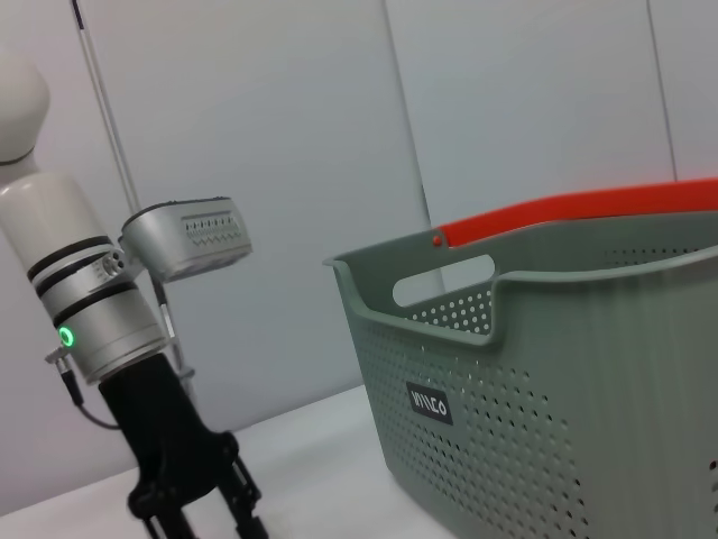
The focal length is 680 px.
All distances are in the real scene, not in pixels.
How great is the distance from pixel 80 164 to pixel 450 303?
1.438 feet

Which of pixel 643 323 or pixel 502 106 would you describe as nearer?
pixel 643 323

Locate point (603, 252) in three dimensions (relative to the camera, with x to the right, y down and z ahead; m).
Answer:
(0.216, -0.018, 0.624)

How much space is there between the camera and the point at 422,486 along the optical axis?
20.02 inches

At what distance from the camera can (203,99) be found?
80.1 cm

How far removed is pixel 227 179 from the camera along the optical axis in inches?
32.20

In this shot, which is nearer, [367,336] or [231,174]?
[367,336]

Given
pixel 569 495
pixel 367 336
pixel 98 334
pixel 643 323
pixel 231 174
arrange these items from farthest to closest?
pixel 231 174
pixel 367 336
pixel 98 334
pixel 569 495
pixel 643 323

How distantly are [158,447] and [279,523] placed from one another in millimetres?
163

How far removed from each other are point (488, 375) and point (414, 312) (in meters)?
0.268

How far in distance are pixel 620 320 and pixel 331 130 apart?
0.627m

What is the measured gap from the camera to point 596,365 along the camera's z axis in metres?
0.298

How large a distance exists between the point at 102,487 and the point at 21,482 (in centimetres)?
9.8

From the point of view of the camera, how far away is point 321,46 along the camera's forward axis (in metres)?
0.845

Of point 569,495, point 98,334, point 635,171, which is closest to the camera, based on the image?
point 569,495

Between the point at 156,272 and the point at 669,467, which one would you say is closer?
the point at 669,467

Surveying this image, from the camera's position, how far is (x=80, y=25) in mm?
751

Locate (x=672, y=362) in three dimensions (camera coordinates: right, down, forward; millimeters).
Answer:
(128, 38, 286)

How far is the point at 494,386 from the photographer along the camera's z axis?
0.370m

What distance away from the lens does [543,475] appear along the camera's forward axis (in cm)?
35.5

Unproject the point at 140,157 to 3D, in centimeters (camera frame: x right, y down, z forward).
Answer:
(-25.7, -13.1, 78.2)

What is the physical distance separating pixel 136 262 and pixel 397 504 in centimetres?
28.0

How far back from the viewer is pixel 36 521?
69.5 cm
